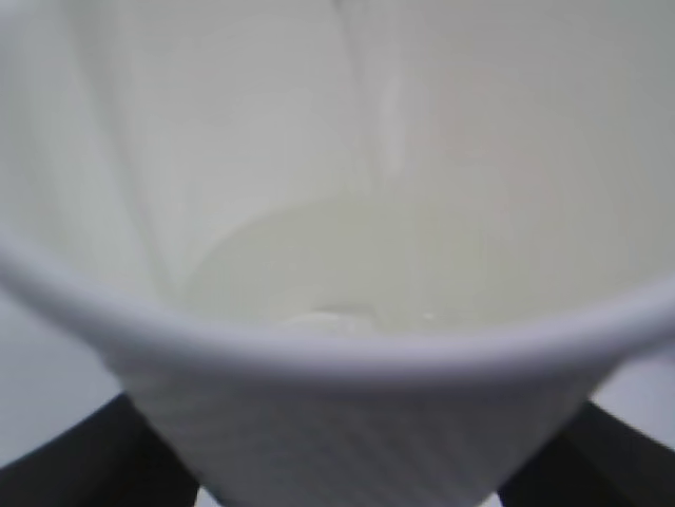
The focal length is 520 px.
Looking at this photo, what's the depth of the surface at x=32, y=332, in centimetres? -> 39.9 cm
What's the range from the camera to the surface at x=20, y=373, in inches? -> 14.6 in
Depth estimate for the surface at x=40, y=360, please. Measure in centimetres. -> 37.8 cm
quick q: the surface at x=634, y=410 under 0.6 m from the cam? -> yes
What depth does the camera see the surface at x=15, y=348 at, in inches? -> 15.3 in
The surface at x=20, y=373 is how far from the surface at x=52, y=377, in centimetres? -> 2.5 cm
